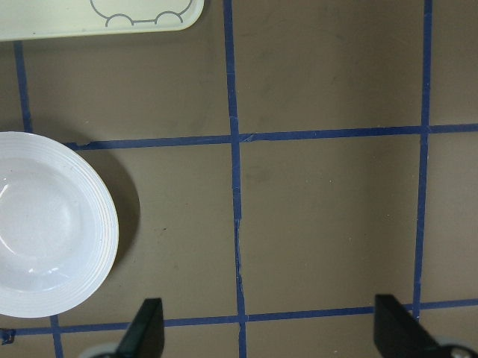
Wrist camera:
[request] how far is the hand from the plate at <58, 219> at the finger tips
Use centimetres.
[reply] 35.5
